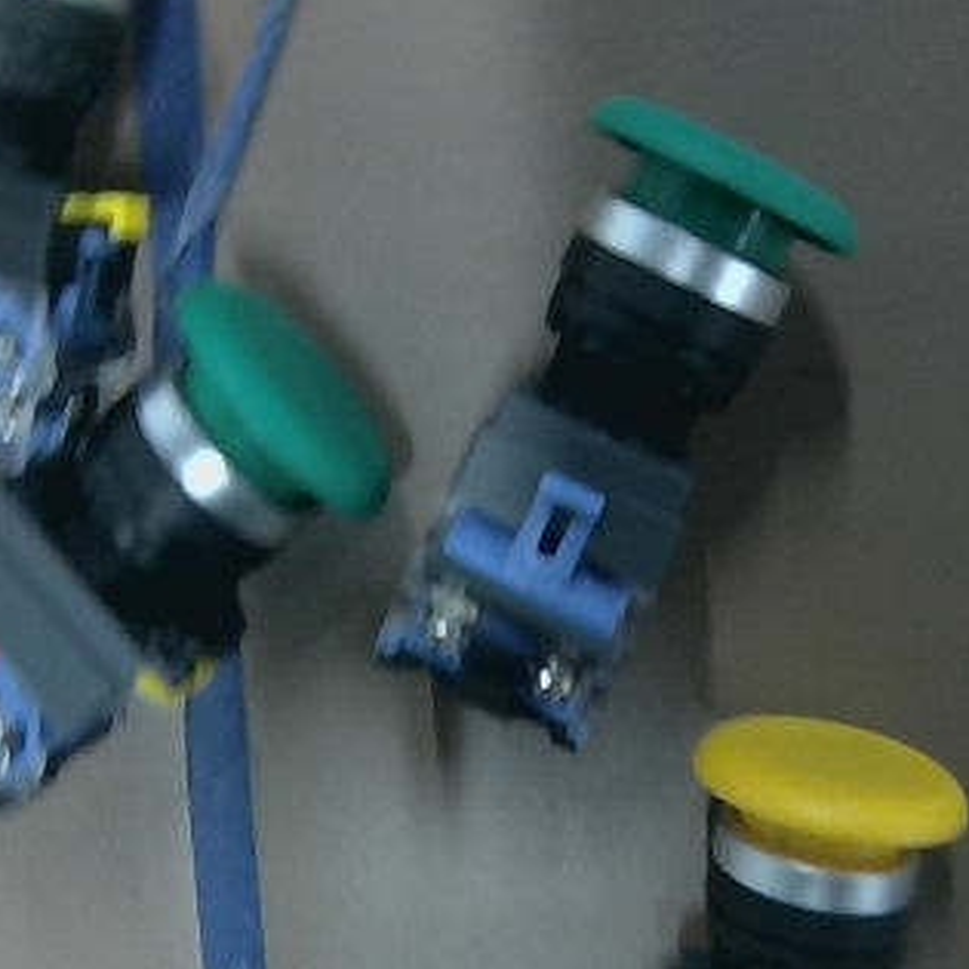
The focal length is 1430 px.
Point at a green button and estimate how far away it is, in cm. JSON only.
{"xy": [275, 401], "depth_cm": 17.7}
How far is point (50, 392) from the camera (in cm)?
18.8
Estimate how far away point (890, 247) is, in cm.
19.7
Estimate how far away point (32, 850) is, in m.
0.217
